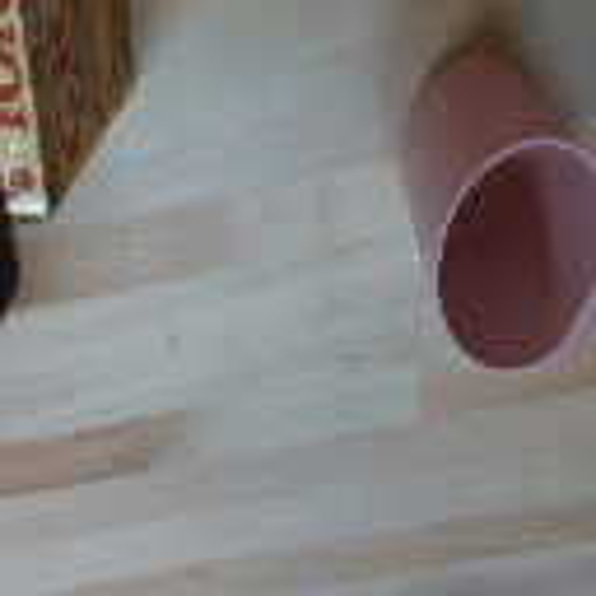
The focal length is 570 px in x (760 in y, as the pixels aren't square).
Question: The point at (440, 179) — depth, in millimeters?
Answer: 255 mm

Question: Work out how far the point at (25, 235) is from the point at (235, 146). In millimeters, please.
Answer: 128 mm

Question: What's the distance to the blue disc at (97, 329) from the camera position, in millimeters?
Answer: blue disc not found

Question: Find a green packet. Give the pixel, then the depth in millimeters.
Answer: not in this picture

